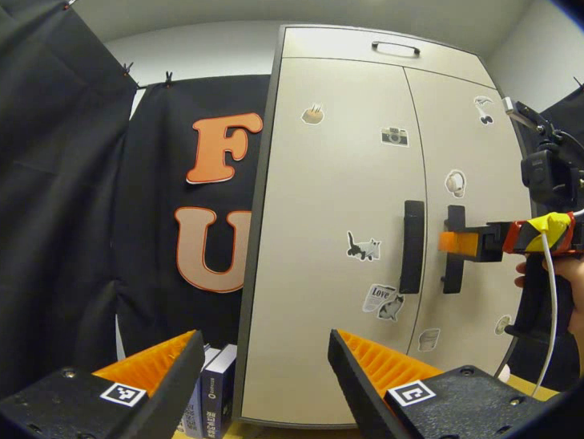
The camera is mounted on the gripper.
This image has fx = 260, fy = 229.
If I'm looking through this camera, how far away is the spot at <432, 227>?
360 millimetres
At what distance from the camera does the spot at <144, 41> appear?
1522 millimetres
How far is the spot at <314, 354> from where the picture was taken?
356 millimetres
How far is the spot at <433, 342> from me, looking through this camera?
337 millimetres
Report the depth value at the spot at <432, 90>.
392 millimetres
